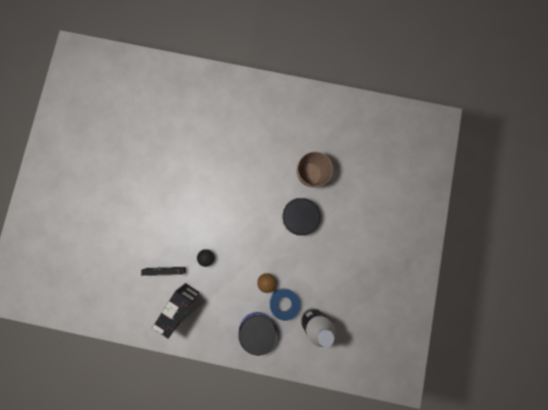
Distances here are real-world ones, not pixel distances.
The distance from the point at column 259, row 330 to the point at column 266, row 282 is 10 cm.
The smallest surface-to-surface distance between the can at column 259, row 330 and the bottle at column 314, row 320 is 6 cm.
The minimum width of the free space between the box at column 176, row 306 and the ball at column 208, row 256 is 5 cm.
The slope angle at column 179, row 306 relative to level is 0°.
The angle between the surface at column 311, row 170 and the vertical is 89°.
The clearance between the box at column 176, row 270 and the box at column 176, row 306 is 2 cm.
